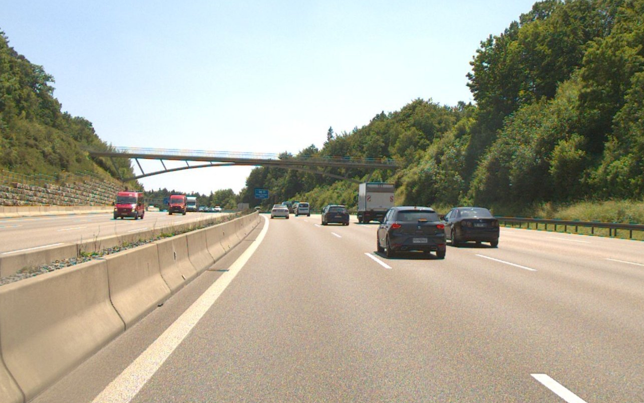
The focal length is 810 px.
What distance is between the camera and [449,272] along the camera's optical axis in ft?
59.8

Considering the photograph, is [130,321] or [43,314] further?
[130,321]

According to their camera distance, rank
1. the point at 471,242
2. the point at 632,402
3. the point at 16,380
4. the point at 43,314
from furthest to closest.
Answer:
the point at 471,242 → the point at 43,314 → the point at 632,402 → the point at 16,380

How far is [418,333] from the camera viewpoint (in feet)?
32.0

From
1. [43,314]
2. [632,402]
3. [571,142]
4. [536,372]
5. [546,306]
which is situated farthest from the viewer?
[571,142]

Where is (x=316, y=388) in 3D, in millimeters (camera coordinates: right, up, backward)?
(-44, -1467, -6665)

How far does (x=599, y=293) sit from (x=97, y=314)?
9154 mm

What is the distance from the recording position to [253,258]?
21.9m

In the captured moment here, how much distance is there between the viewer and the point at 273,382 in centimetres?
698

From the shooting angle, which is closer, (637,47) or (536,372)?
(536,372)

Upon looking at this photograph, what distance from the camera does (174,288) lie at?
43.2ft

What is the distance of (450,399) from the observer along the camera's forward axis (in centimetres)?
644

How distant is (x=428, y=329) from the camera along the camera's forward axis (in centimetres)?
996

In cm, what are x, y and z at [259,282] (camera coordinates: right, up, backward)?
(-121, -149, -1568)

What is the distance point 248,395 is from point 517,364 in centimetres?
286

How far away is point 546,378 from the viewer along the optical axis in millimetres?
7205

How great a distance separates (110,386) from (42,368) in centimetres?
56

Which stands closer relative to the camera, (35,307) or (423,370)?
(35,307)

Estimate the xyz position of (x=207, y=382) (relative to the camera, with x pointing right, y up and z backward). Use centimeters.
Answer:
(-98, -148, -694)

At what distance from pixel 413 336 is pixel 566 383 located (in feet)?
8.52

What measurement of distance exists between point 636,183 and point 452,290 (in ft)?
146

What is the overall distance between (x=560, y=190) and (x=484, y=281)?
5560 cm

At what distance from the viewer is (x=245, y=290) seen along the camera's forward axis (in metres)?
14.0
